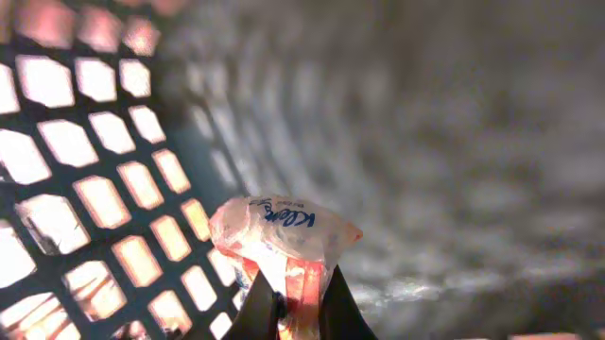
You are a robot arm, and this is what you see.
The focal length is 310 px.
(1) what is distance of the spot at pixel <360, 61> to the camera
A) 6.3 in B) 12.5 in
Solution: A
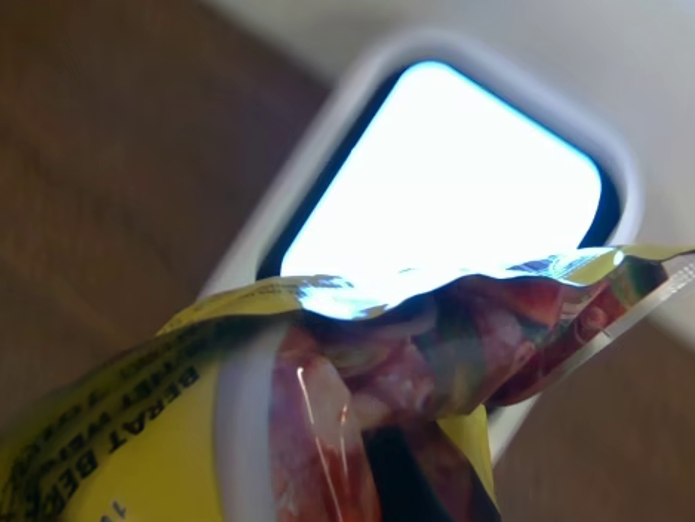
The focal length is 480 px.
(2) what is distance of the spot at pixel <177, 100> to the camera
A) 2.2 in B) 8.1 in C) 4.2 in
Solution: B
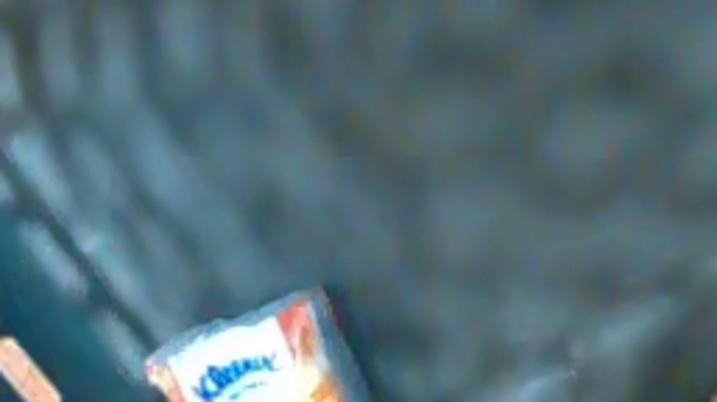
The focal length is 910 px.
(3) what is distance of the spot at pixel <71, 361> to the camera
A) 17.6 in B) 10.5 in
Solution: B
